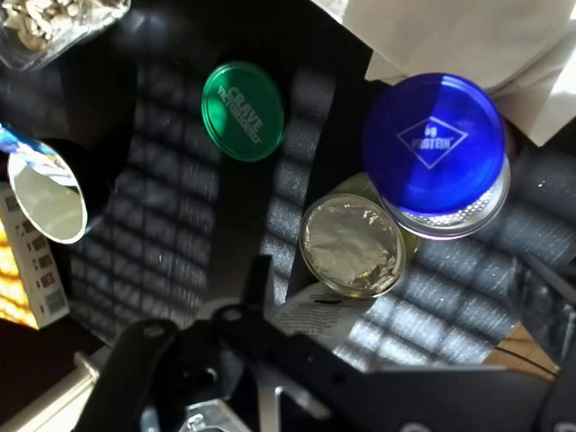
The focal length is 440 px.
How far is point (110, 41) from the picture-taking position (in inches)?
17.97

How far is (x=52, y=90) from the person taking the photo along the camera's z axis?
1.728 feet

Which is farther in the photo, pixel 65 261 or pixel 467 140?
pixel 65 261

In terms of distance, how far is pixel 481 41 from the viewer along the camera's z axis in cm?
27.5

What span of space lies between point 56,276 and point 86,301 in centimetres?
5.5

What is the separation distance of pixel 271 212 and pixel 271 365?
345 mm

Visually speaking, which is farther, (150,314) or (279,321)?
(150,314)

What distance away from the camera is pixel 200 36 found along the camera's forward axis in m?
0.40

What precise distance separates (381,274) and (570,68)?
0.590 ft

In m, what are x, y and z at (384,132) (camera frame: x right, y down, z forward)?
(0.048, -0.042, 0.218)

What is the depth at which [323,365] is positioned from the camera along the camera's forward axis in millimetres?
88

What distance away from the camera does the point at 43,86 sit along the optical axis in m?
0.53

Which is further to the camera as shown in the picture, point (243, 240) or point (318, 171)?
point (243, 240)

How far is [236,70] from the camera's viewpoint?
1.269ft

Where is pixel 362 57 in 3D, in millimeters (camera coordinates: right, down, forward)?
(58, -121, 336)

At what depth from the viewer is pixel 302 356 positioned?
91mm

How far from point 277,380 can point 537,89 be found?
267 millimetres

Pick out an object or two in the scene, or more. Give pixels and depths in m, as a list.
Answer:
- foil-topped can (353,245): 0.327 m
- blue lid (435,144): 0.205 m
- jar (465,221): 0.271 m
